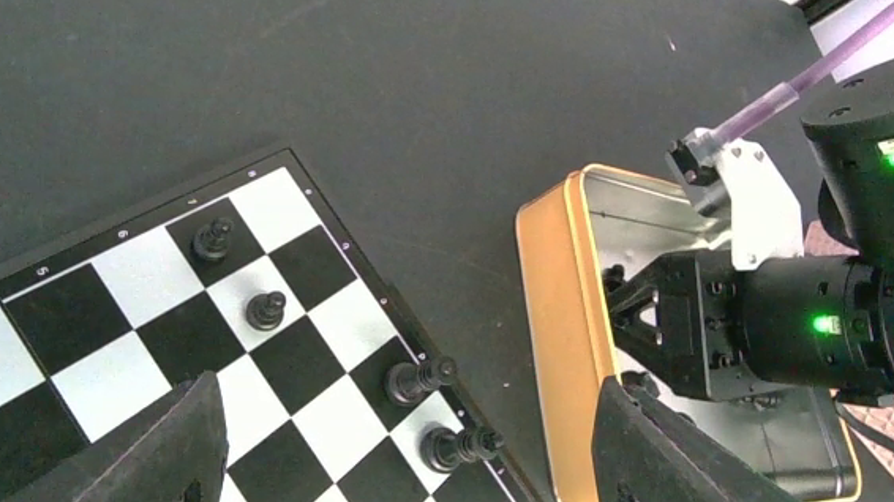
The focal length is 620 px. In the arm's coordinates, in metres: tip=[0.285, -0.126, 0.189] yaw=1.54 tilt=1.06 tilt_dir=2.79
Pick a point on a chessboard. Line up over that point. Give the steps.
Chessboard: pixel (29, 360)
Where the gripper would land: (181, 497)
Error right in the picture: about -0.062 m
Error up in the picture: about 0.038 m
Picture right, in the arm's axes = (cos(yaw), sin(yaw)) = (cos(1.54), sin(1.54)) = (0.031, 1.000)
Picture up, in the arm's axes = (-sin(yaw), cos(yaw)) = (-1.000, 0.031)
Move = error right * picture right + error up * picture up = -0.062 * (0.031, 1.000) + 0.038 * (-1.000, 0.031) = (-0.040, -0.061) m
New position = tip + move = (0.285, -0.126) + (-0.040, -0.061) = (0.245, -0.187) m
Distance to move = sqrt((-0.040)^2 + (-0.061)^2) = 0.073 m
Lined up before the move (within 0.02 m)? 0.073 >= 0.02, so no
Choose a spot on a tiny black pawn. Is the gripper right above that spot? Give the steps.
Tiny black pawn: pixel (446, 450)
Where the gripper would land: (181, 497)
Error right in the picture: about 0.101 m
Error up in the picture: about 0.022 m
Picture right, in the arm's axes = (cos(yaw), sin(yaw)) = (cos(1.54), sin(1.54)) = (0.031, 1.000)
Picture up, in the arm's axes = (-sin(yaw), cos(yaw)) = (-1.000, 0.031)
Move = error right * picture right + error up * picture up = 0.101 * (0.031, 1.000) + 0.022 * (-1.000, 0.031) = (-0.019, 0.102) m
New position = tip + move = (0.285, -0.126) + (-0.019, 0.102) = (0.266, -0.024) m
Distance to move = sqrt((-0.019)^2 + 0.102^2) = 0.104 m
Lined up (within 0.02 m)? 0.104 >= 0.02, so no
